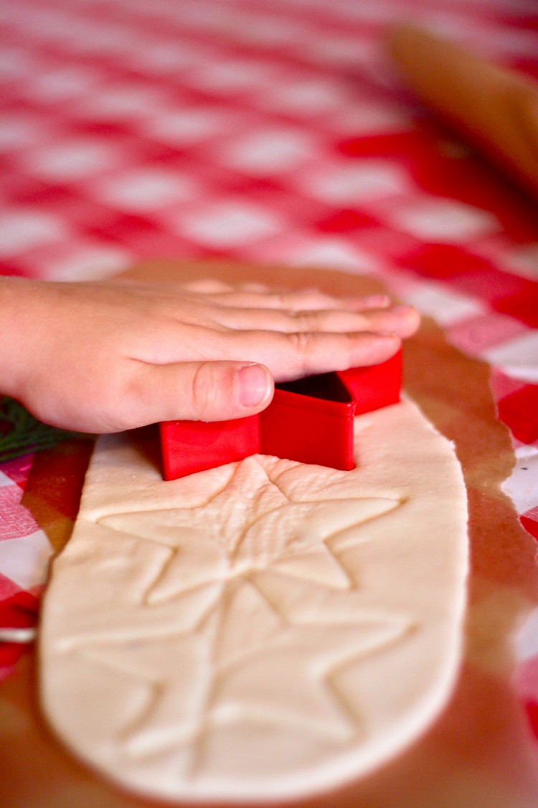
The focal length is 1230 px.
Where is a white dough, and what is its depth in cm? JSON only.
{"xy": [259, 614], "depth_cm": 29.9}
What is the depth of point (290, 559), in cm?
31.4
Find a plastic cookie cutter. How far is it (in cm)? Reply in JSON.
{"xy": [288, 422], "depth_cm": 34.6}
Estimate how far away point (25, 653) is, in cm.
30.4
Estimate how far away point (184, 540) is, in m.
0.323
